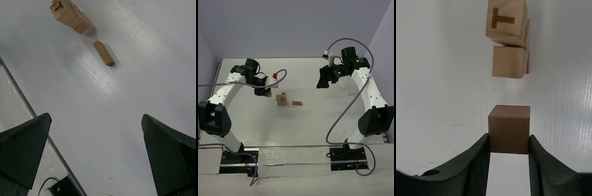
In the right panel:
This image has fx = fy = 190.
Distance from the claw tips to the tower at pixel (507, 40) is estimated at 8.2 cm.
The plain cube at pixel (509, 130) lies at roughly 13.9 cm from the camera.
